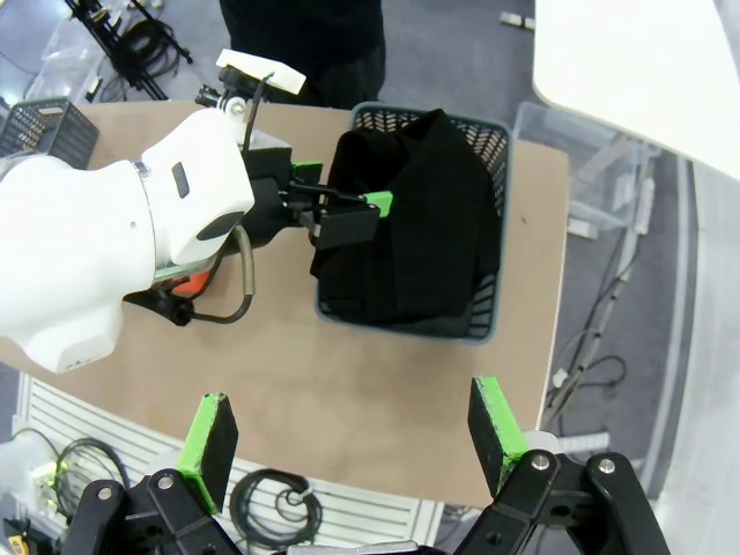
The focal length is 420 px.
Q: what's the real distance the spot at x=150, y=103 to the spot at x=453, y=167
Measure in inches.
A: Approximately 25.2 inches
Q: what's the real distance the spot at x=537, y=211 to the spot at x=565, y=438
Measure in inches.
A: Approximately 44.0 inches
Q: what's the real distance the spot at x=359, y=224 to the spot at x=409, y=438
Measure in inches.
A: Approximately 15.4 inches
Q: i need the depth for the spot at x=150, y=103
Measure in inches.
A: Approximately 28.0 inches
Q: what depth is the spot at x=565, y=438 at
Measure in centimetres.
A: Approximately 138.4 centimetres
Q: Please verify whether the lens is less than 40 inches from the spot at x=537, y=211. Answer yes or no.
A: Yes
